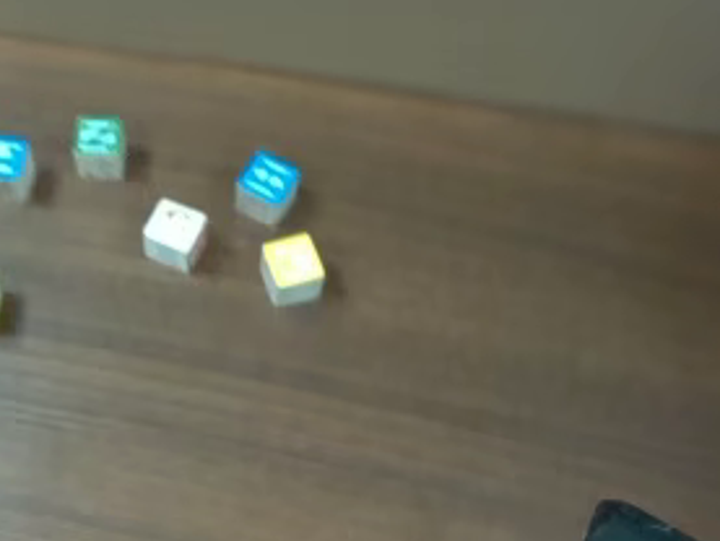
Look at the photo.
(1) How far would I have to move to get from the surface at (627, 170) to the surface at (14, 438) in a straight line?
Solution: 43.5 centimeters
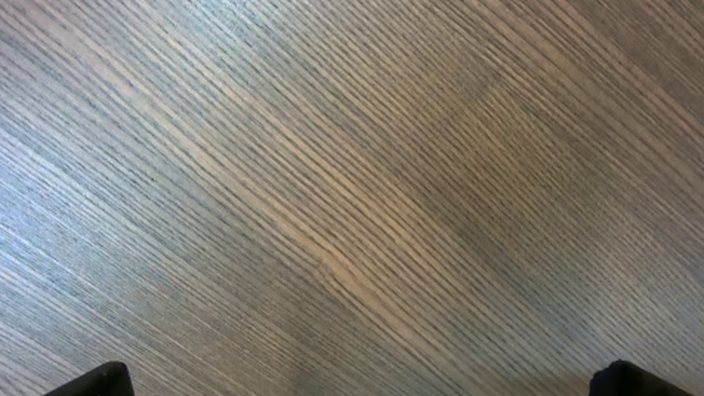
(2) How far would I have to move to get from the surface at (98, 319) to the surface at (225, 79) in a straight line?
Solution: 10.9 centimeters
